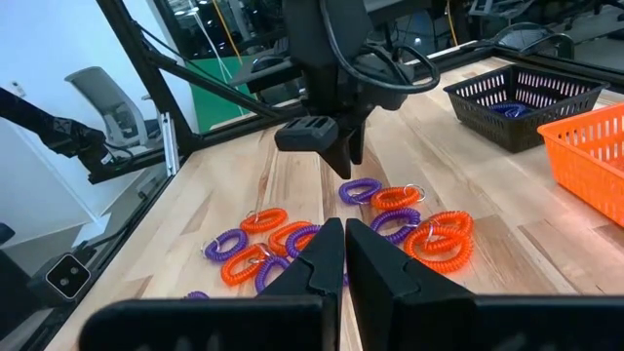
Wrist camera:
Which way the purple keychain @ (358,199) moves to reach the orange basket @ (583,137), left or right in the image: right.
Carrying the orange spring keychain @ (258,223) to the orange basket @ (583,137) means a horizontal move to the right in the frame.
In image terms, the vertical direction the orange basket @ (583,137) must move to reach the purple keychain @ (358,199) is down.
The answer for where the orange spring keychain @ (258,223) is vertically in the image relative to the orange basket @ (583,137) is down.
